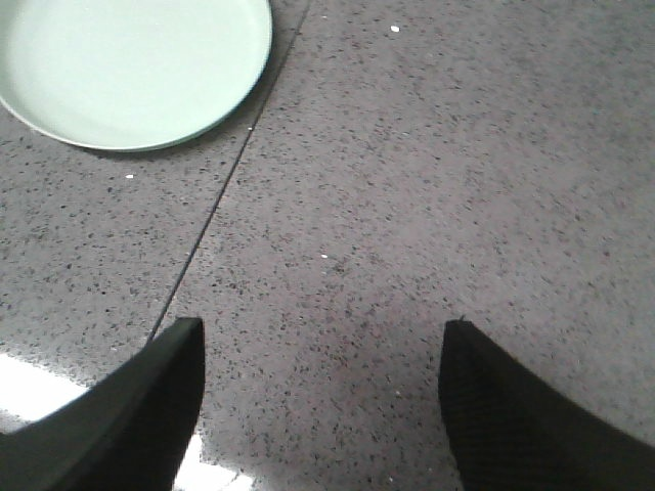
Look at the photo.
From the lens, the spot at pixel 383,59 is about 0.360 m away.
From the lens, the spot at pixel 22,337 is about 0.276 m away.
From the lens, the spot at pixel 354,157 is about 0.330 m away.
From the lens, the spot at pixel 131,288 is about 0.289 m away.
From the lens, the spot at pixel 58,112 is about 0.323 m away.
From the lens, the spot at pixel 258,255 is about 0.301 m away.
